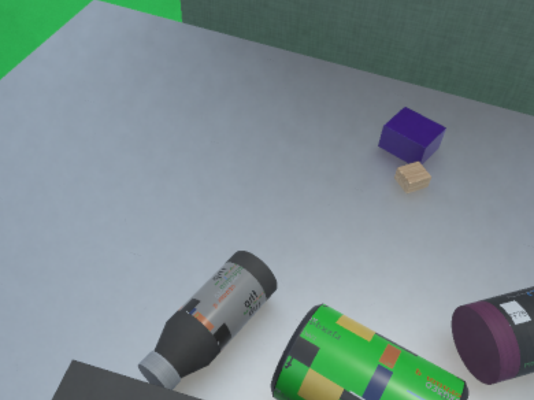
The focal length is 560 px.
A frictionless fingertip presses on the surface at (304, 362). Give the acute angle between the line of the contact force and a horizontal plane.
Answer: Approx. 57°
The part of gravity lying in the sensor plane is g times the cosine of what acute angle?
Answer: Approx. 50°
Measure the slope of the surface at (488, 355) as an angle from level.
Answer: Approx. 90°
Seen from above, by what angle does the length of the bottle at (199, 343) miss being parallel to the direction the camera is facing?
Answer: Approx. 35°
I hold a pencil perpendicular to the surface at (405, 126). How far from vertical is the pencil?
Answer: Approx. 1°
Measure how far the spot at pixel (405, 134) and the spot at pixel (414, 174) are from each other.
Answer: Approx. 4.2cm
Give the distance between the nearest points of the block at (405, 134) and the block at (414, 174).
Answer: Approx. 0.4cm
